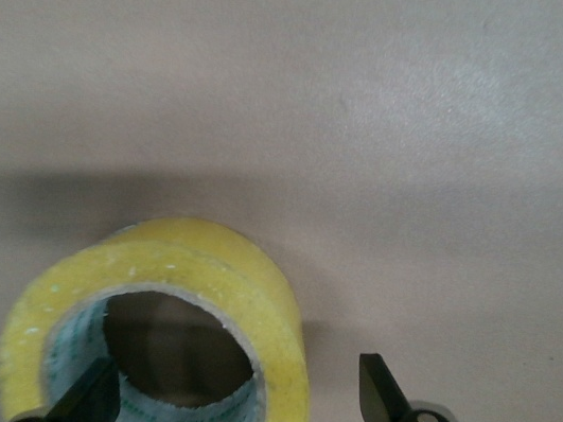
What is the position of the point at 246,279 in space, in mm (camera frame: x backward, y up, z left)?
(-134, -22, 12)

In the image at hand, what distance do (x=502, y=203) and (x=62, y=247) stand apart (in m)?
0.189

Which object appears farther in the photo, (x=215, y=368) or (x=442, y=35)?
(x=215, y=368)

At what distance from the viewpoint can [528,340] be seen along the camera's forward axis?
0.181 metres

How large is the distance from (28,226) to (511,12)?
217 millimetres

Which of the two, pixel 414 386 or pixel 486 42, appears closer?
pixel 486 42

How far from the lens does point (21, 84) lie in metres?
0.166

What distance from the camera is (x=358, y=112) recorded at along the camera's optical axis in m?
0.168

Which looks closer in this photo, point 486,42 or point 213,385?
point 486,42

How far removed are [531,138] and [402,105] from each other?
0.177ft

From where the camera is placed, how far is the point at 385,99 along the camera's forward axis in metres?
0.167

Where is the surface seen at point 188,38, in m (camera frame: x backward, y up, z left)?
(-0.163, 0.069, 0.037)

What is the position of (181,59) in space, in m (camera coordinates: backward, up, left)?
(-0.164, 0.061, 0.040)

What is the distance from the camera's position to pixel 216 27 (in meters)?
0.162

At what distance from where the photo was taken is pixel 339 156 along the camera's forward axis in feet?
0.559

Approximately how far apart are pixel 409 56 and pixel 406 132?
0.096ft

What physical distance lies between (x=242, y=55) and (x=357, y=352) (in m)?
0.136

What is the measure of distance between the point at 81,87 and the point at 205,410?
15.1cm

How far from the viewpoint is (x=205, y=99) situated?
16.7cm

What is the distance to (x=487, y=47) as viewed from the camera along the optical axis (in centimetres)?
16.2

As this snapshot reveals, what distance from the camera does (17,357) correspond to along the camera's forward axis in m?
0.138
